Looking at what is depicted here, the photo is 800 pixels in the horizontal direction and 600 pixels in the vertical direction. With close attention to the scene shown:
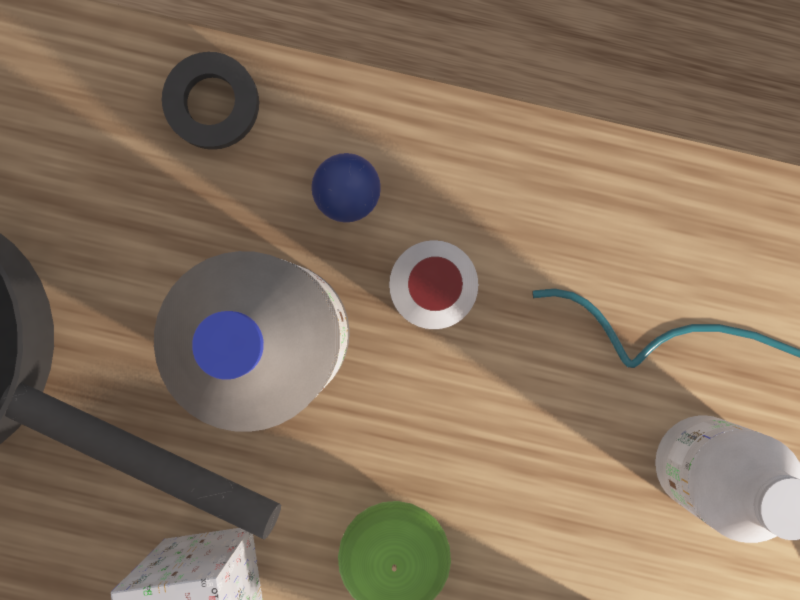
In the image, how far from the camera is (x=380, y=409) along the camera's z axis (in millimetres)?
1015

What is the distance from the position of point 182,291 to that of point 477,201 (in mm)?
295

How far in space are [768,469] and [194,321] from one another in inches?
12.04

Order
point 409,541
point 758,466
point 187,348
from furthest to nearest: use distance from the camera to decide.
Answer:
point 409,541
point 758,466
point 187,348

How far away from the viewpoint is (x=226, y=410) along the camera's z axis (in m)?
0.762

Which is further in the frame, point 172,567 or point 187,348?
point 172,567

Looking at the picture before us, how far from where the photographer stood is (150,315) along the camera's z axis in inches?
39.97

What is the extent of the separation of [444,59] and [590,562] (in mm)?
770

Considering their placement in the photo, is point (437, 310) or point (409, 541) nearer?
point (437, 310)

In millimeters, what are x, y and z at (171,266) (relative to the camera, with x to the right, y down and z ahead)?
(-144, -21, 1015)

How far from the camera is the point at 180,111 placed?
0.997 meters

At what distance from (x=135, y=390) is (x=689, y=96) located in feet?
2.752

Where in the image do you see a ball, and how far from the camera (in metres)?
(346,187), 0.972 metres

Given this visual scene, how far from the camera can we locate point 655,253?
3.331 feet

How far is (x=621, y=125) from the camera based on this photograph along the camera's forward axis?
101.5cm

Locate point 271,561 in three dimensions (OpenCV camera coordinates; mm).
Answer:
(-81, 165, 1015)

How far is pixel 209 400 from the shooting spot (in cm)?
75.7

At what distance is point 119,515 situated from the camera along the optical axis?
1.015 metres
